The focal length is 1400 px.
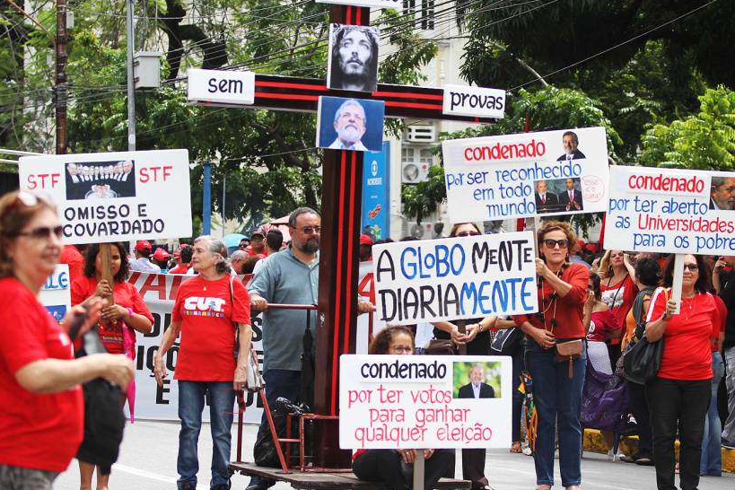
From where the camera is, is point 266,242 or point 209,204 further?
point 209,204

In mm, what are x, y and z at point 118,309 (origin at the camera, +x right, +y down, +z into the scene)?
(-1643, 423, 9222)

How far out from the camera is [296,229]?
1008cm

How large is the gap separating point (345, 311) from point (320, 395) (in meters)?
0.61

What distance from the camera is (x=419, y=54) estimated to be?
34898mm

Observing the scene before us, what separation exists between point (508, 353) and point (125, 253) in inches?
175

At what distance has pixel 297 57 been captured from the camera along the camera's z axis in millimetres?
35190

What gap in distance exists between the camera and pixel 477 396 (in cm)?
917

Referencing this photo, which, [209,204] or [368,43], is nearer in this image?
[368,43]

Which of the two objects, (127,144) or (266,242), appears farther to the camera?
(127,144)

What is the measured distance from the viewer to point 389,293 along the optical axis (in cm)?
974

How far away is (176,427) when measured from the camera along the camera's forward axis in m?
14.9

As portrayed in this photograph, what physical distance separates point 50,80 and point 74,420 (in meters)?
36.6

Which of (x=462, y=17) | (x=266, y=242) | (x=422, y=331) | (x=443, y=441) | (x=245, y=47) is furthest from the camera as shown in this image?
(x=245, y=47)

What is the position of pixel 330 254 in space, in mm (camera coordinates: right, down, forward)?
(-250, 64, 9522)

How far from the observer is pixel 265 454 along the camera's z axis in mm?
9812

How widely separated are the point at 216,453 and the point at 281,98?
2.45m

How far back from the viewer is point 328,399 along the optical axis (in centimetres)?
963

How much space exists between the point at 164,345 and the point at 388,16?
2460cm

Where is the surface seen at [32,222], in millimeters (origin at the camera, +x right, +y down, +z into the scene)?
(-1125, -77, 4708)

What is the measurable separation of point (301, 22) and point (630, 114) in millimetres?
8430

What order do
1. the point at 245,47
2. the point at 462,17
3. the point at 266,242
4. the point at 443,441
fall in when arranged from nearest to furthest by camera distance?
the point at 443,441
the point at 266,242
the point at 462,17
the point at 245,47

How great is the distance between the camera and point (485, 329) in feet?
34.1
